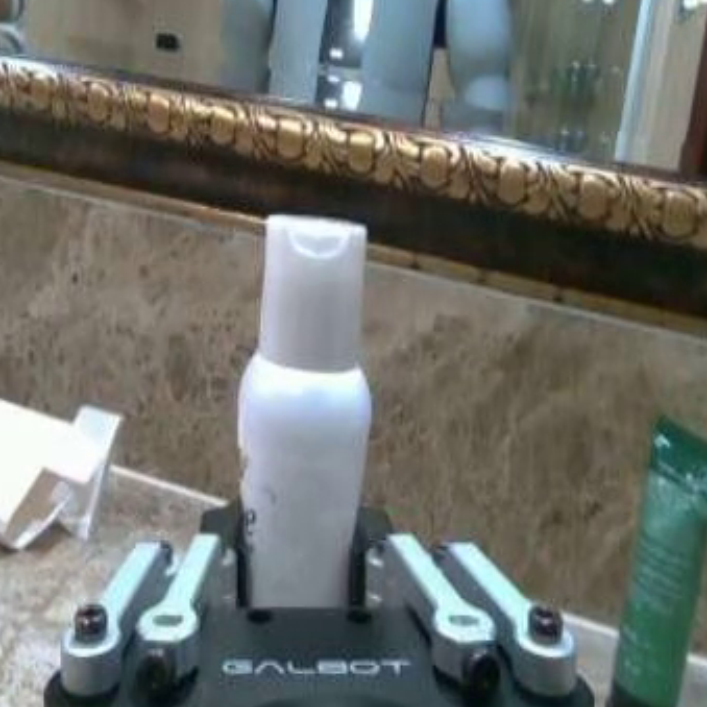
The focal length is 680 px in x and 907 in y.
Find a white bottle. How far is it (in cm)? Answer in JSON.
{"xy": [301, 426], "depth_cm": 17.7}
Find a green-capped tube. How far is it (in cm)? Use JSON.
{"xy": [670, 587], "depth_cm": 26.8}
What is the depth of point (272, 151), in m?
0.377
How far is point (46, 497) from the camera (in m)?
0.328
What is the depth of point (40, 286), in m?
0.431
